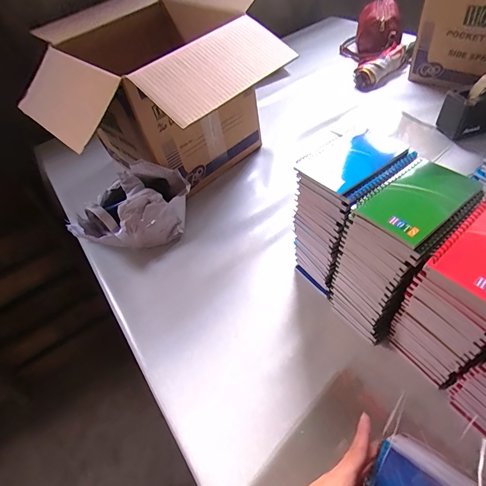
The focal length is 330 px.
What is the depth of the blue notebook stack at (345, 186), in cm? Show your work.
Edges: (386, 136), (300, 271)
Physical size ≈ 25.2 cm
Size in pixels = √((386 − 300)² + (271 − 136)²) = 160 px
Distance from the camera = focal length × physical size / size in pixels = 330 × 25.2 / 160 = 52.0 cm
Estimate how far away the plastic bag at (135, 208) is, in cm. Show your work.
Edges: (67, 226), (184, 226)
Physical size ≈ 23.6 cm
Size in pixels = 184 − 67 = 117 px
Distance from the camera = focal length × physical size / size in pixels = 330 × 23.6 / 117 = 66.6 cm
